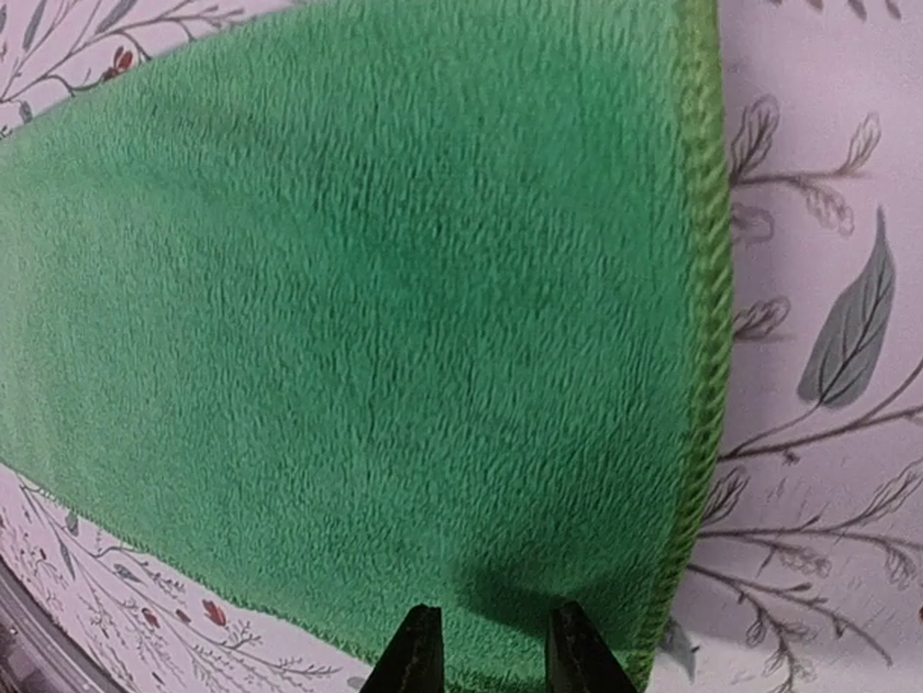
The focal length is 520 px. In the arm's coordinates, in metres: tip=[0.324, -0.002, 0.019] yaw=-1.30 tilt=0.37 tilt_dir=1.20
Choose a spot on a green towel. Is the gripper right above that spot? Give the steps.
Green towel: at (366, 276)
Spot straight below the gripper: (506, 597)
Error right in the picture ≈ -0.026 m
Error up in the picture ≈ 0.067 m
Picture right, in the arm's axes = (cos(yaw), sin(yaw)) = (cos(-1.30), sin(-1.30)) = (0.267, -0.964)
Picture up, in the arm's axes = (-sin(yaw), cos(yaw)) = (0.964, 0.267)
Move = error right · picture right + error up · picture up = -0.026 · (0.267, -0.964) + 0.067 · (0.964, 0.267) = (0.058, 0.043) m
New position = tip + move = (0.324, -0.002) + (0.058, 0.043) = (0.382, 0.041) m
Length of the move = √(0.058² + 0.043²) = 0.072 m
Lined up (within 0.02 m)? 0.072 ≥ 0.02, so no
